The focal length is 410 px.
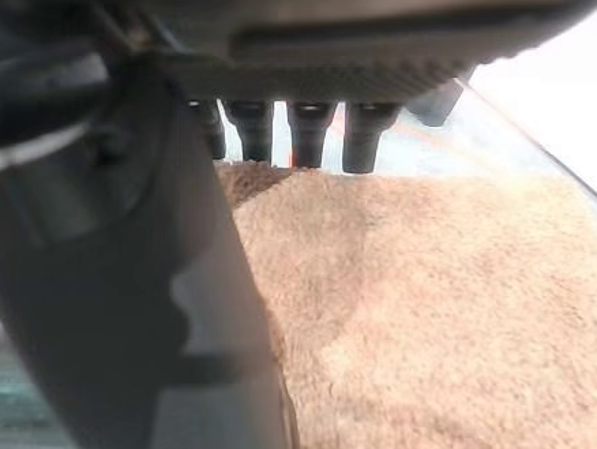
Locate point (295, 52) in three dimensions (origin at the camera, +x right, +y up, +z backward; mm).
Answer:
(0, 26, -61)

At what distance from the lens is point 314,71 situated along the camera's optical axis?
73mm

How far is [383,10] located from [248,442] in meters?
0.083

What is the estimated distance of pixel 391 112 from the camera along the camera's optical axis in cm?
13.7

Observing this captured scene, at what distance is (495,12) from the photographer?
57 millimetres

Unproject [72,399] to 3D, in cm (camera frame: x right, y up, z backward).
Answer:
(-3.3, -2.5, -6.0)

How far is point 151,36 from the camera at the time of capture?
5.5cm

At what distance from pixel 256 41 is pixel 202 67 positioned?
15 millimetres

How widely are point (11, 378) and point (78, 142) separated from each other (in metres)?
0.140

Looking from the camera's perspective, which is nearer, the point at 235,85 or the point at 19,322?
the point at 19,322

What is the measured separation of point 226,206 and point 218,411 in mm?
36

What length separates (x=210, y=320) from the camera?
0.062 meters

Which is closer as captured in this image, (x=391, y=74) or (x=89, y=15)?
(x=89, y=15)

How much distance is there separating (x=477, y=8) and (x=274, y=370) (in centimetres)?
7.7

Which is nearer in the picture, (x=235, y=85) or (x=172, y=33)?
(x=172, y=33)

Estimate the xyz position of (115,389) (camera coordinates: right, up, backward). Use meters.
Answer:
(-0.027, -0.024, -0.061)

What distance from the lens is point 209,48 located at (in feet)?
0.196

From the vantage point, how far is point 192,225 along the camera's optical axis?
0.182 feet

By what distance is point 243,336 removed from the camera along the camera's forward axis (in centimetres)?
7.1

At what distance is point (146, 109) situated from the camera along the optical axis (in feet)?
0.164

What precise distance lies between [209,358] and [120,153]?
35mm
